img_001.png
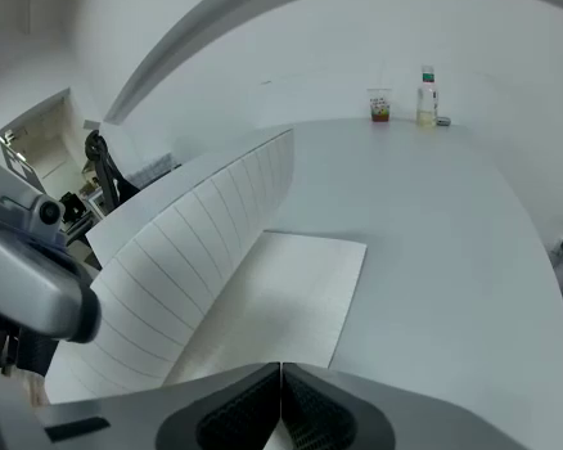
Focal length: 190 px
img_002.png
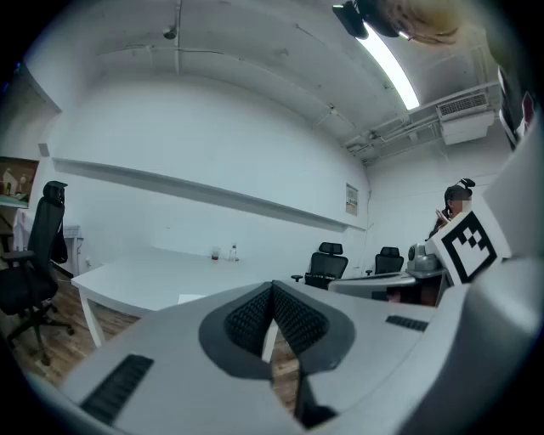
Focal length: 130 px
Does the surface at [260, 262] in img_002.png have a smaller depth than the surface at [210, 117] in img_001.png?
No.

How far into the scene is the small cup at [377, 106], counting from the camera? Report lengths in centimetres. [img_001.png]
65.0 cm.

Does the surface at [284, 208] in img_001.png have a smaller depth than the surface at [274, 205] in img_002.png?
Yes.

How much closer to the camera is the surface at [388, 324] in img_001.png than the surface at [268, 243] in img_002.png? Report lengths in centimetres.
147.4 cm.

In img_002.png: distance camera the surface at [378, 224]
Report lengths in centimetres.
224.6 cm.

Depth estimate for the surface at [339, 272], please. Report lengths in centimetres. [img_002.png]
156.0 cm.

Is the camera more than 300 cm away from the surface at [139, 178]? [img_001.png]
No.

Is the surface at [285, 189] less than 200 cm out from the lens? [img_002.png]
Yes.

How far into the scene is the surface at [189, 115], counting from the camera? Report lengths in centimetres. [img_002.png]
108.4 cm.

